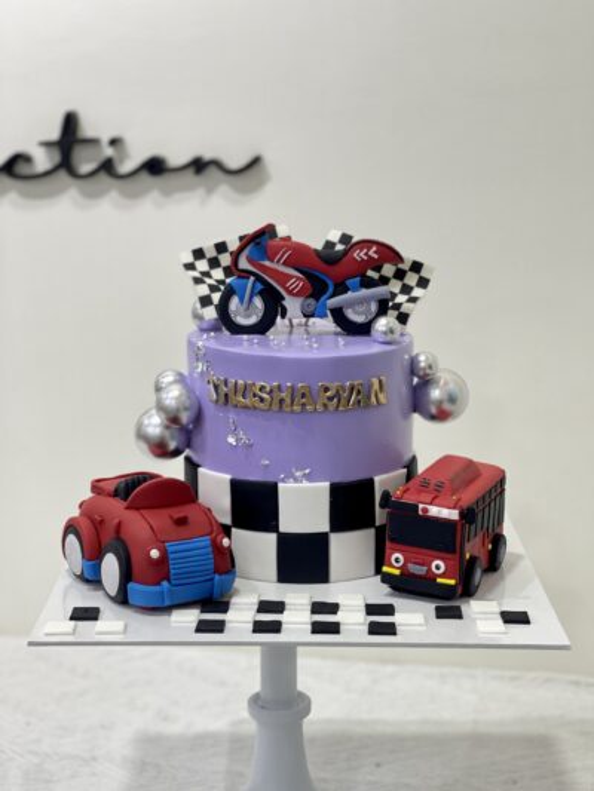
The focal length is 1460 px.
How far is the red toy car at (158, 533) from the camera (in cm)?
92.8
